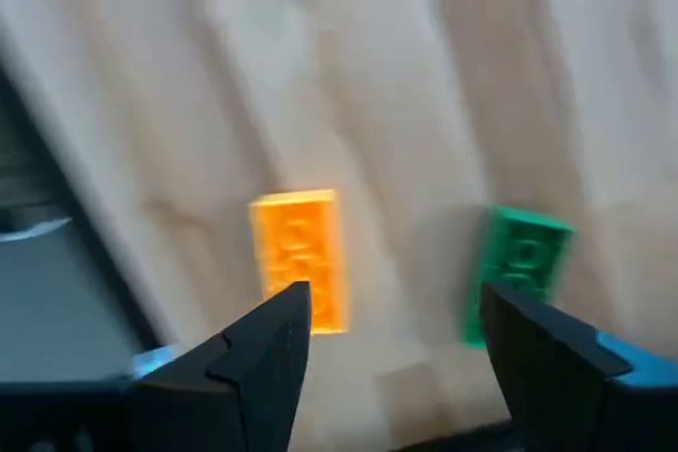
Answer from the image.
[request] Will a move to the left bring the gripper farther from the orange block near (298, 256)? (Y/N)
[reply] N
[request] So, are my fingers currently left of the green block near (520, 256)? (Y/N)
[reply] Y
